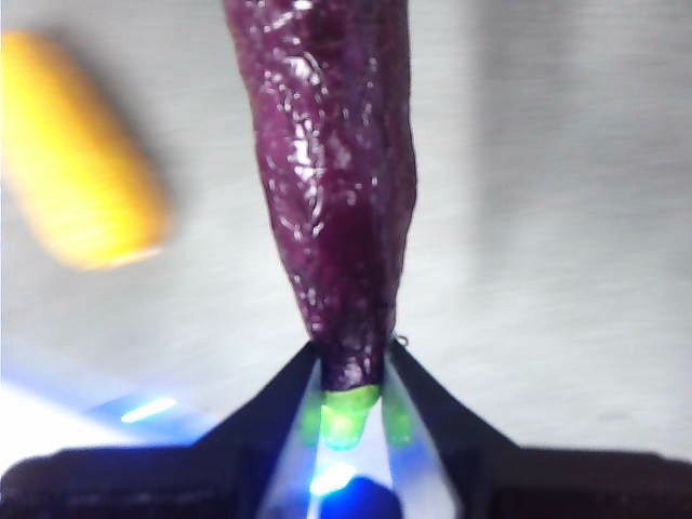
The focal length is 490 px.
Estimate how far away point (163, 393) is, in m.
0.277
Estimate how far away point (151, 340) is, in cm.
27.4
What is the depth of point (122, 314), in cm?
27.8
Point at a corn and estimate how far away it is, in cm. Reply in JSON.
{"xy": [82, 183], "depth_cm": 22.3}
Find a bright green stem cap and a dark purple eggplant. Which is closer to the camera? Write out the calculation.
Bright green stem cap: pixel (344, 408), depth ~ 12.5 cm
Dark purple eggplant: pixel (325, 72), depth ~ 9.4 cm
Comparison: 9.4 < 12.5
Answer: dark purple eggplant
